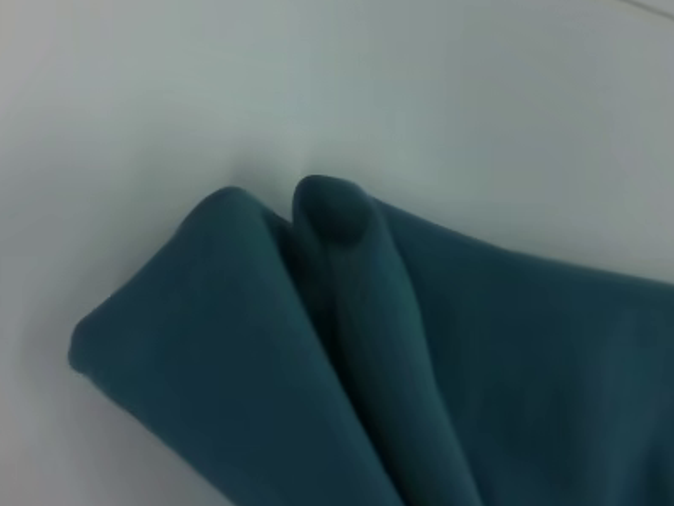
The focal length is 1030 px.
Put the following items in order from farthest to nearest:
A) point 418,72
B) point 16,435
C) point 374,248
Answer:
point 418,72 > point 374,248 > point 16,435

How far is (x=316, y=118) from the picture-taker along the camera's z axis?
1.057 ft

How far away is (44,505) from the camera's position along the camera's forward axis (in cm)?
24.7

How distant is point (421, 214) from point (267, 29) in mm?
76

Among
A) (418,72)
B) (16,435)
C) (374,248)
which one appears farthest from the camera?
(418,72)

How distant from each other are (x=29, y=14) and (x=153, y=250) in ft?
0.249

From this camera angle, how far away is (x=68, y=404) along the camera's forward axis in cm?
25.8

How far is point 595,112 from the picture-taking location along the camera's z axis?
379mm

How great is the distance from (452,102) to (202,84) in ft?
0.294

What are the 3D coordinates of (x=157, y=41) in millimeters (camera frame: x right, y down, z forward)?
(-53, -63, 303)

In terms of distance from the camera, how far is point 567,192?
1.184 ft

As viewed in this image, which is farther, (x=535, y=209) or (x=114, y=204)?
(x=535, y=209)

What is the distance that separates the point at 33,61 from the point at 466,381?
0.156 metres

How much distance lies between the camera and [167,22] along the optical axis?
1.008ft

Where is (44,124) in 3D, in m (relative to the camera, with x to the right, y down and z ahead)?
(-0.080, -0.035, 0.278)

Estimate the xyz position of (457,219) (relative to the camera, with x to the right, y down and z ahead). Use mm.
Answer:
(38, -11, 335)

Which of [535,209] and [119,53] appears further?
[535,209]

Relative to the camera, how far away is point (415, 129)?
33.8cm

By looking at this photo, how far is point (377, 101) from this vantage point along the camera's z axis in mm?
335

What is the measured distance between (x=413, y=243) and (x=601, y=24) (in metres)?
0.137

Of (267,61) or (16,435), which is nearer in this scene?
(16,435)

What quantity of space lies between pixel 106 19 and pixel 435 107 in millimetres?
113

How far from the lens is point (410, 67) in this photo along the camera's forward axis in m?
0.346
